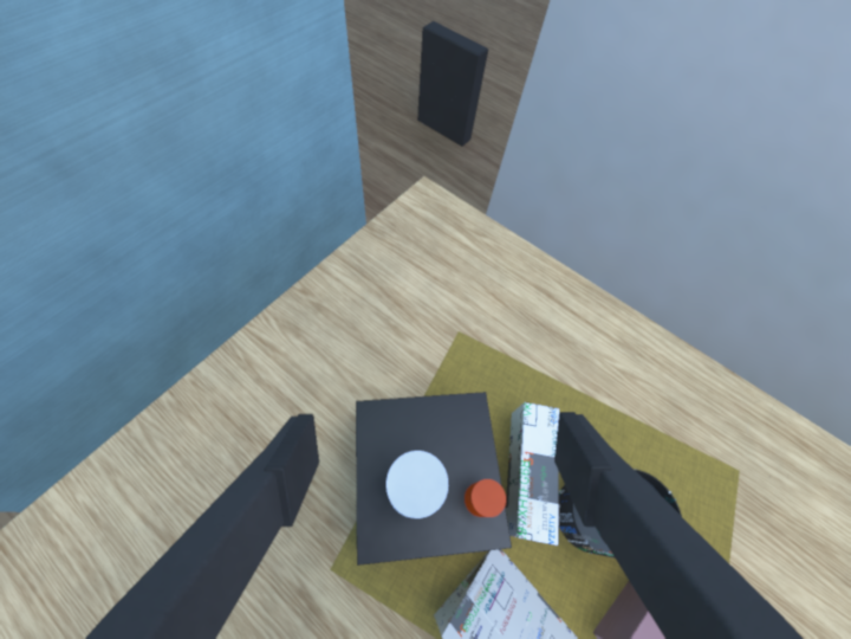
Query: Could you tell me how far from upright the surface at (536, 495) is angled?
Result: 90°
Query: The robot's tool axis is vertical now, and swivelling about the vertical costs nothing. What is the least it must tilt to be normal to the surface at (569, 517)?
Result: 90°
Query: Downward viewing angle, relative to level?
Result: 63°
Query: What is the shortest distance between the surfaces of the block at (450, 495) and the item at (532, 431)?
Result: 0.013 meters
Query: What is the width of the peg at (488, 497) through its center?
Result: 0.022 meters
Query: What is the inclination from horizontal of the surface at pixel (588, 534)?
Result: 90°
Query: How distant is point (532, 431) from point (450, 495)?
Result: 0.096 meters
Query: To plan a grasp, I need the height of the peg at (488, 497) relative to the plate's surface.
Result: 0.030 meters
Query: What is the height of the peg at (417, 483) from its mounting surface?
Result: 0.059 meters
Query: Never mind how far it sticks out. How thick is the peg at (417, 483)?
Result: 0.036 meters
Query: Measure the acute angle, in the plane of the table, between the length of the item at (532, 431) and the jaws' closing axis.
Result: 80°
